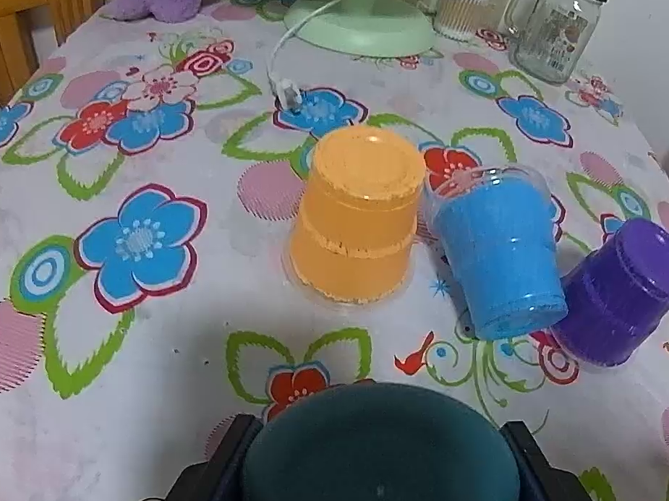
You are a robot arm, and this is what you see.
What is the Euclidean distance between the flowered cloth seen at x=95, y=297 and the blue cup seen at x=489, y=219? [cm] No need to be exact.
22
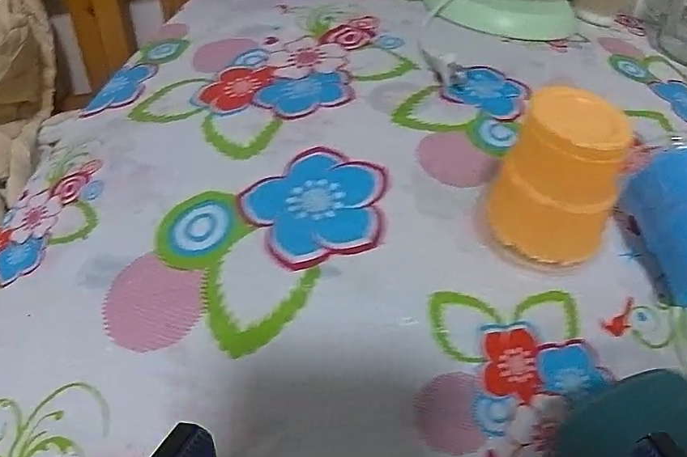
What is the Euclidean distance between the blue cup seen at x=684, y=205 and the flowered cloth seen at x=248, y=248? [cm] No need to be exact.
23
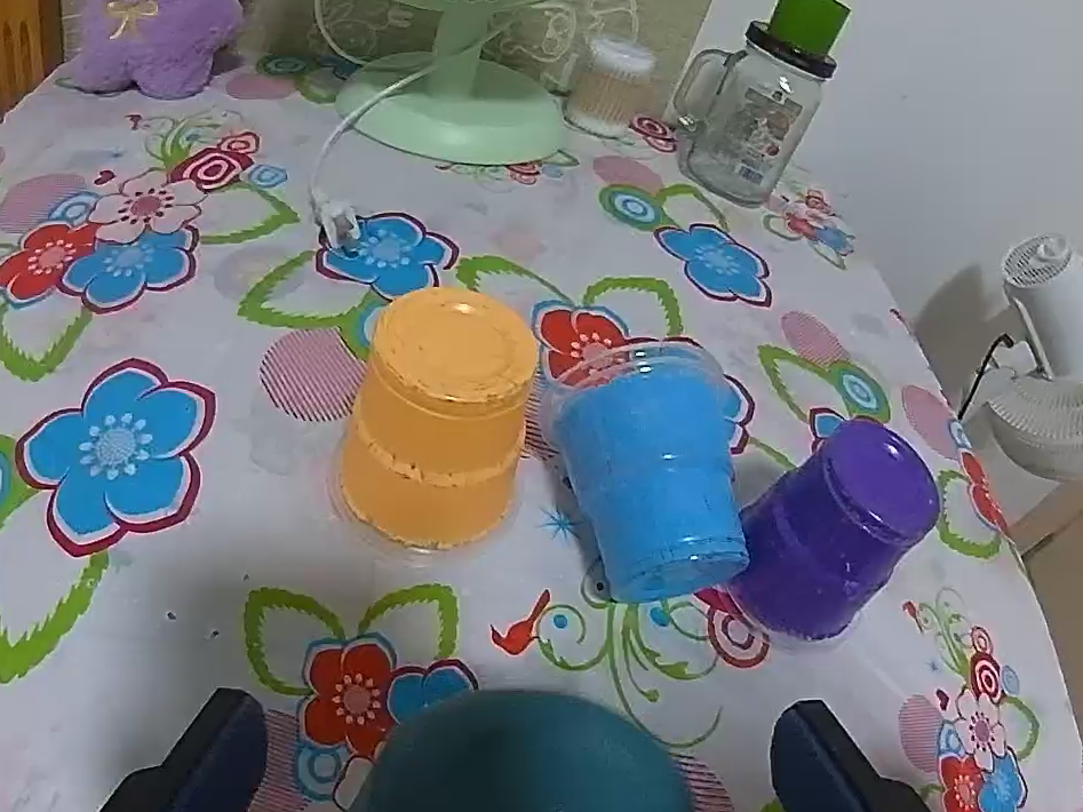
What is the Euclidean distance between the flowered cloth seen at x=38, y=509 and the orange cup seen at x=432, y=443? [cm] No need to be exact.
16
